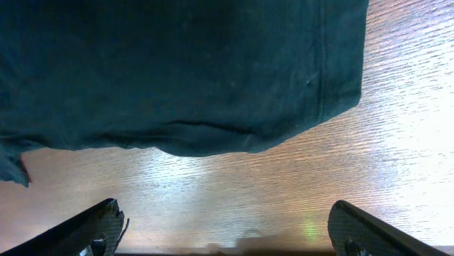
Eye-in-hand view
Relative to the end effector, the T-shirt hem near (341, 72) falls on the right.
Pointing the TCP at the T-shirt hem near (341, 72) means moving it in the image up.
Seen from the camera, the T-shirt hem near (341, 72) lies at a depth of 14.0 centimeters.
